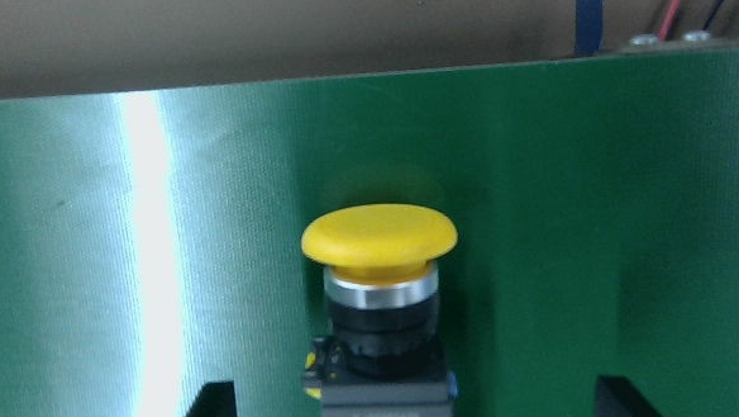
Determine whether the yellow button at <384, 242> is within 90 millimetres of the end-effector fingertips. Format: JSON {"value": true}
